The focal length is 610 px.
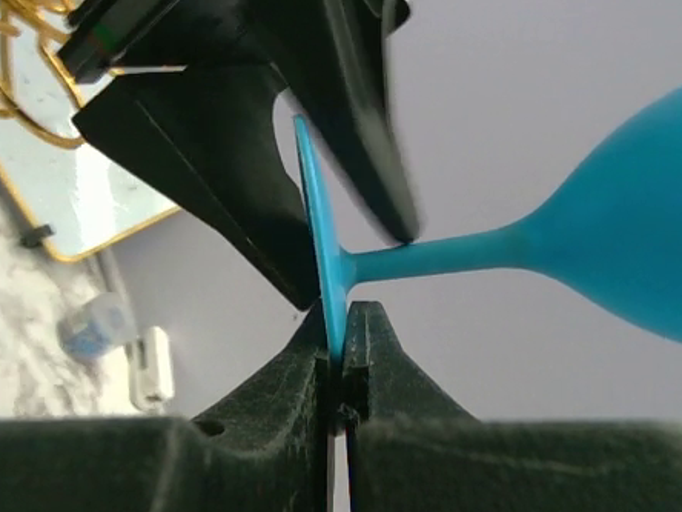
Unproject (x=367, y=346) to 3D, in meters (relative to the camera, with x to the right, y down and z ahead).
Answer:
(0.005, 0.016, 0.108)

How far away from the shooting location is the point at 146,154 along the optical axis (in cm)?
15.8

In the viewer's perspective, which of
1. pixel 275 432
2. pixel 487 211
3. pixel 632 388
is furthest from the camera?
pixel 487 211

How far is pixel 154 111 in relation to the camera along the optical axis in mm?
155

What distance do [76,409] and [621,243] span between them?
0.599m

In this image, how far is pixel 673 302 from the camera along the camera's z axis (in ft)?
0.434

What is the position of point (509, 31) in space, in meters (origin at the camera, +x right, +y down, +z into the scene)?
(0.196, -0.261, 0.684)

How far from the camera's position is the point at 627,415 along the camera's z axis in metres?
0.601

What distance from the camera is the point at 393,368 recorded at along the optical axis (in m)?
0.098

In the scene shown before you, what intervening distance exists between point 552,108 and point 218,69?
55.7 cm

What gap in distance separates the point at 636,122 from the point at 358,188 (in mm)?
69

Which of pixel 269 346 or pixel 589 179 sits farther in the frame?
pixel 269 346

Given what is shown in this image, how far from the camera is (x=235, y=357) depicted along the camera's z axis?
745 mm

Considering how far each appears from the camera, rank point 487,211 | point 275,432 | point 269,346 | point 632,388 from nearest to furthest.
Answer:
point 275,432, point 632,388, point 487,211, point 269,346

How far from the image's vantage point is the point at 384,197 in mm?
142

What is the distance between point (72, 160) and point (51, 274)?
0.133 m

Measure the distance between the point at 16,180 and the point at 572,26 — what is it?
0.634 metres

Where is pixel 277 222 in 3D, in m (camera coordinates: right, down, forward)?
(-0.018, -0.009, 0.169)

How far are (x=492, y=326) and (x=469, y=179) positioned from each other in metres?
0.171

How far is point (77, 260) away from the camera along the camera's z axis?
74.4cm

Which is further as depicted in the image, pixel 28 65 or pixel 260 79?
pixel 28 65

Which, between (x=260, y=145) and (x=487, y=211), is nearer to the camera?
(x=260, y=145)

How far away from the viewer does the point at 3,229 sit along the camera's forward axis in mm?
652
